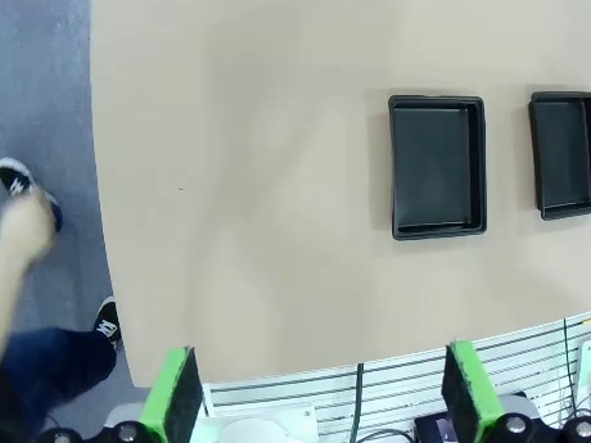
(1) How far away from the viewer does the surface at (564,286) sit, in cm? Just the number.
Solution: 66.5
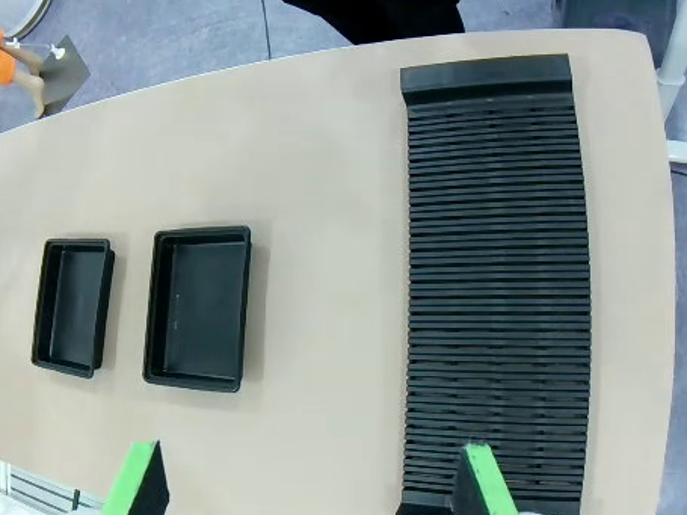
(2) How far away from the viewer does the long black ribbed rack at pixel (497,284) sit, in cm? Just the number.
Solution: 50.7
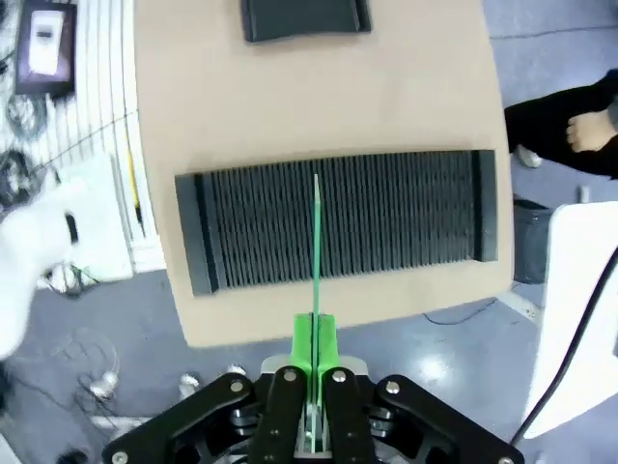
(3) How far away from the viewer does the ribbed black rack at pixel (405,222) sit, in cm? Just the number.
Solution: 51.2
